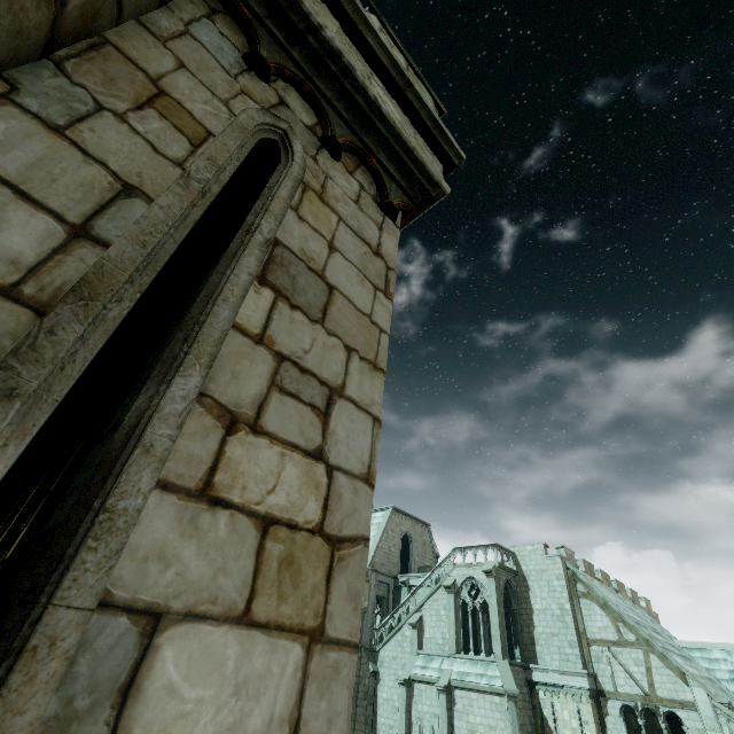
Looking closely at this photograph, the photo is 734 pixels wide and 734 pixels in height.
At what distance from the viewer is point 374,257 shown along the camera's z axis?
7.16ft

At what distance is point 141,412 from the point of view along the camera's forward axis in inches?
38.1

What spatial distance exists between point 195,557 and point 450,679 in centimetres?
2917

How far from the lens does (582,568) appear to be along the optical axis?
27781mm

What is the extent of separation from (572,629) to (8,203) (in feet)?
101

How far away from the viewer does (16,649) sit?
2.15 ft

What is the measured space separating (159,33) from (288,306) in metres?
1.28

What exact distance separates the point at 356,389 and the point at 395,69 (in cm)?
283

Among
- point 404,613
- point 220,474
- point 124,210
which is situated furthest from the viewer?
point 404,613

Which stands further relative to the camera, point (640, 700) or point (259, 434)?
point (640, 700)

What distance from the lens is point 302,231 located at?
1754mm

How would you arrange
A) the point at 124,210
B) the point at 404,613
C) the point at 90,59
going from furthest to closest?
1. the point at 404,613
2. the point at 90,59
3. the point at 124,210

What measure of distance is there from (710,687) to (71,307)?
33.5 metres

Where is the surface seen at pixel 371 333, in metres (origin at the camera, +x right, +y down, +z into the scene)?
(0.02, -0.17, 1.85)

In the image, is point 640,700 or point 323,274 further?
point 640,700

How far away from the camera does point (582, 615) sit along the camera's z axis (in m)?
23.2

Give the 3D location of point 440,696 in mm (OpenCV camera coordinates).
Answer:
(4460, 19878, 22125)

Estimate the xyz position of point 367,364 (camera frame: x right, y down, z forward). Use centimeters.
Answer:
(0, -1, 172)

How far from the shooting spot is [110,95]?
1.25 m

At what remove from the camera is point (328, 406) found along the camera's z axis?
1448 millimetres

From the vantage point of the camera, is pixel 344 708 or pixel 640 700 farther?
pixel 640 700

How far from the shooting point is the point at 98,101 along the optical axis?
121 centimetres

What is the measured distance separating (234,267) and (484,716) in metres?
28.6
